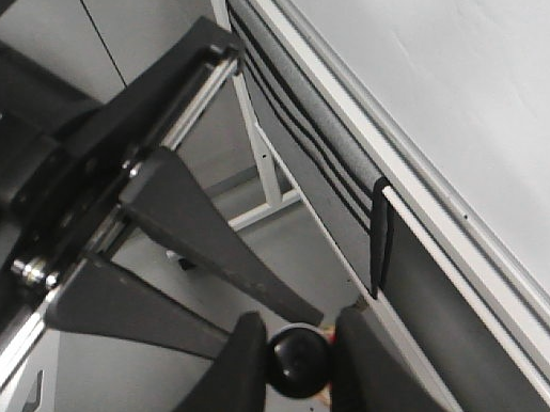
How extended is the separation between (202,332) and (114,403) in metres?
1.176

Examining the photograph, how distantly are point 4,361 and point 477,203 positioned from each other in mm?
288

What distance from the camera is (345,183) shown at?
23.28 inches

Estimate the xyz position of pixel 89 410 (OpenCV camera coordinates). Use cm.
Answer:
(-41.5, 45.8, 120.3)

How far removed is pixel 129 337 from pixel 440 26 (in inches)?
9.53

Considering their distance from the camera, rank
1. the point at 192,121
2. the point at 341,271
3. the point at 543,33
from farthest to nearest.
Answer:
the point at 341,271
the point at 543,33
the point at 192,121

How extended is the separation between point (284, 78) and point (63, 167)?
0.520 metres

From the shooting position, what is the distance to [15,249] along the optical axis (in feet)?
0.480

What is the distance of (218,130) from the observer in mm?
1169

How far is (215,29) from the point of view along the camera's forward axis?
0.182 metres

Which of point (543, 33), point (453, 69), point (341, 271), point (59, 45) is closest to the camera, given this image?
point (543, 33)

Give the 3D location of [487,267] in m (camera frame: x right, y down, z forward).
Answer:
(0.158, 0.046, 0.381)

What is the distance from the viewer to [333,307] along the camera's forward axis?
1223 mm

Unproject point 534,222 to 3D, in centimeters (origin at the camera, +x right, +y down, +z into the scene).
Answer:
(14.9, 1.0, 29.5)

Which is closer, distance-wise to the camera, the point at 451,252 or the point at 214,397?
the point at 214,397

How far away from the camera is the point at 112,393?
3.982ft

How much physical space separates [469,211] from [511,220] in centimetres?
4.2

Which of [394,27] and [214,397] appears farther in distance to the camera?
[394,27]

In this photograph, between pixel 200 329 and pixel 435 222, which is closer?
pixel 200 329

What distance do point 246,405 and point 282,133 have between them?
725mm

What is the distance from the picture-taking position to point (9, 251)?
14.5 cm

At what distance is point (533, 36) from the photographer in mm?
232

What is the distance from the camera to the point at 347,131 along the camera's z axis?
530 millimetres
